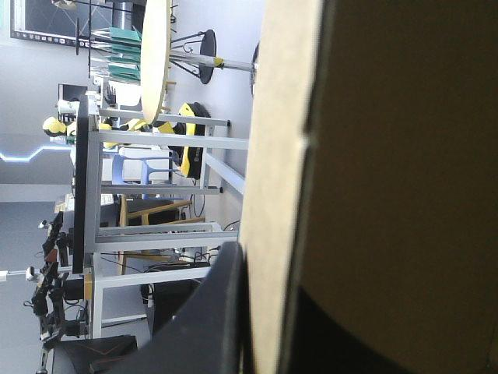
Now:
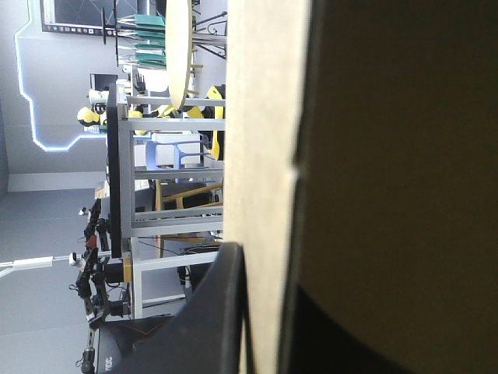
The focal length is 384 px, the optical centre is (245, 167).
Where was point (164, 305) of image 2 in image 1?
[125, 325]
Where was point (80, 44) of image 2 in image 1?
[50, 53]
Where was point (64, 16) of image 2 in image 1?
[35, 24]
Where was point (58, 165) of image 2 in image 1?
[18, 176]
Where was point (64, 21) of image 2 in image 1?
[35, 29]
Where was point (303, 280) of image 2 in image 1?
moved
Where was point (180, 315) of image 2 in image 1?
on the gripper
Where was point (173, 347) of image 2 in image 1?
on the gripper
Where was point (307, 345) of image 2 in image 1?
on the gripper
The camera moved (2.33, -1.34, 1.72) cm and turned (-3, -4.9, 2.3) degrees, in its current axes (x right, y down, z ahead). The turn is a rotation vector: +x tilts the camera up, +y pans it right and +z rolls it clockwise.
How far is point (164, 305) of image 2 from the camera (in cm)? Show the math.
In image 1: (125, 325)
Lens distortion: small
Corrected for the turn = (125, 325) rotated by (3, 4.9, -2.3) degrees = (168, 303)
Parallax in x = 168 − 164 = 4 px, too small to triangulate
Depth ≈ 317.9 cm
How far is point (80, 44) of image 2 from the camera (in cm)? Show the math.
In image 1: (50, 53)
Lens distortion: small
Corrected for the turn = (50, 53) rotated by (3, 4.9, -2.3) degrees = (82, 43)
Parallax in x = 82 − 80 = 2 px, too small to triangulate
Depth ≈ 474.4 cm
